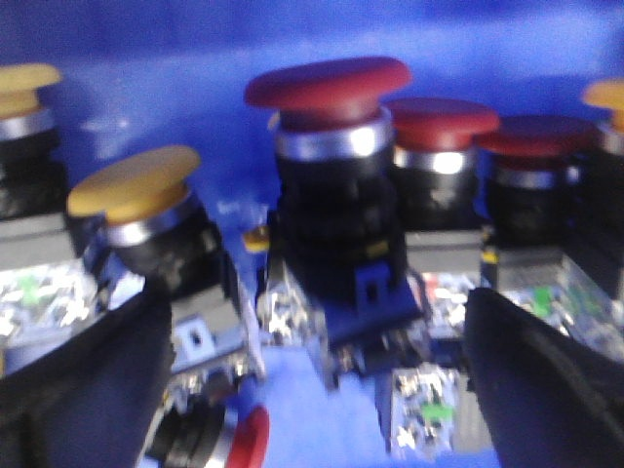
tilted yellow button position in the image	(133, 181)
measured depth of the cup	Cup not visible
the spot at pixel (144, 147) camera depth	154 mm
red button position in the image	(331, 87)
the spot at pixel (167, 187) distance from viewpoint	126 mm
